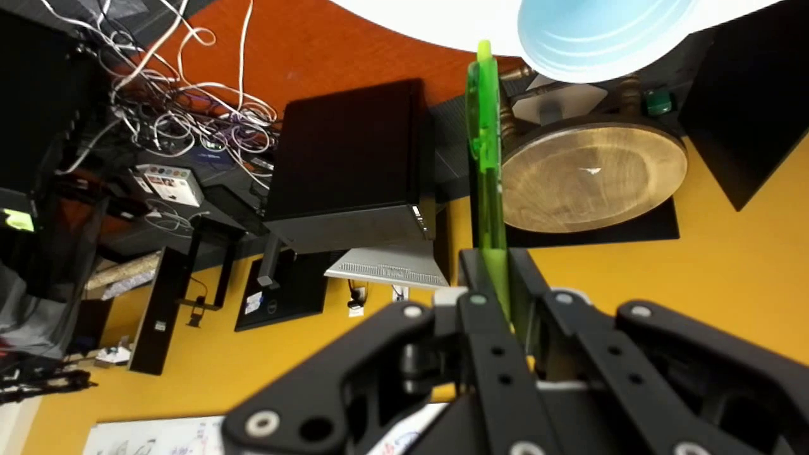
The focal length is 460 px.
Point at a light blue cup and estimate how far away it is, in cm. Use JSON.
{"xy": [591, 40], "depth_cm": 27.5}
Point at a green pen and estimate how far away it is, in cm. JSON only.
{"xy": [481, 74], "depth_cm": 18.5}
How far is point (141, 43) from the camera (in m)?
1.337
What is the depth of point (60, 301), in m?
1.690
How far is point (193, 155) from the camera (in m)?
1.776
